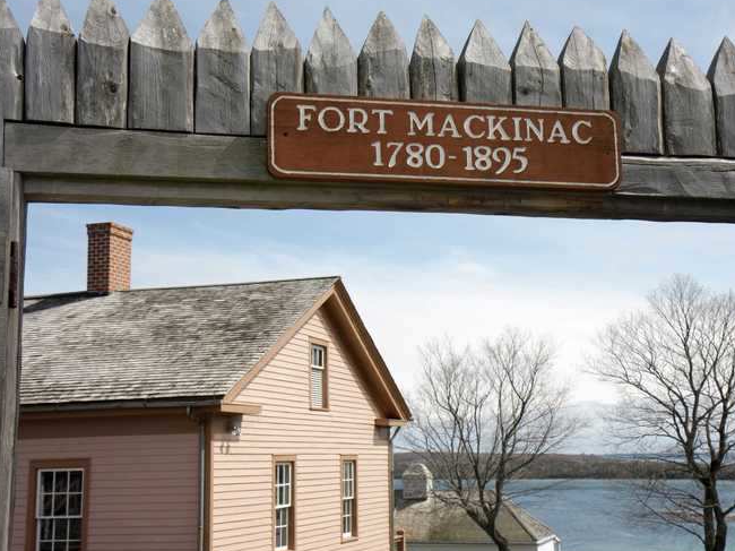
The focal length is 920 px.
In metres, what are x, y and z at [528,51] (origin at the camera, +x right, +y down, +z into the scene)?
(0.65, -0.90, 3.71)

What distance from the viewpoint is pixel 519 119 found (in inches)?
143

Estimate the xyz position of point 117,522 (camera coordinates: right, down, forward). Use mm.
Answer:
(-4189, 4123, 15337)

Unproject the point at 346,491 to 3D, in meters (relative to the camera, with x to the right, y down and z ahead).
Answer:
(-0.46, 4.73, 20.12)

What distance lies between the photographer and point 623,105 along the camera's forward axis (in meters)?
3.74

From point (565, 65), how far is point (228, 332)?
14450 millimetres

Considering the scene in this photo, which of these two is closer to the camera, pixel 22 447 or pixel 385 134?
pixel 385 134

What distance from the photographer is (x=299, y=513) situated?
17.7 meters

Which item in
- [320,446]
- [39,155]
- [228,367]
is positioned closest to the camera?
[39,155]

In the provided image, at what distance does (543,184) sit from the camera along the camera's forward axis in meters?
3.59

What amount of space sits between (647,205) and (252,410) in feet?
42.8

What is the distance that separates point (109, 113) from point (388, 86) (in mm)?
1069

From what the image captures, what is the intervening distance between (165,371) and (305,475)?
3988mm

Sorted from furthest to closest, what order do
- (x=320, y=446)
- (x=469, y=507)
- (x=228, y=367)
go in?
(x=469, y=507) > (x=320, y=446) > (x=228, y=367)

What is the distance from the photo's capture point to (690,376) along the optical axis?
32.6 meters

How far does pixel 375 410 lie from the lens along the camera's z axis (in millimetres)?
21782

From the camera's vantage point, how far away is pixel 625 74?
3759 millimetres

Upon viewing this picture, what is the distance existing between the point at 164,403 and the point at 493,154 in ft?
40.3

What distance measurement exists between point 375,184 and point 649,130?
115cm

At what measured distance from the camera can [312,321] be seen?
19.3m

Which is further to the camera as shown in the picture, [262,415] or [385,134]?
[262,415]

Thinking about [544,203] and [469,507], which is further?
[469,507]

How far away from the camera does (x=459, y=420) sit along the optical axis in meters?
42.4
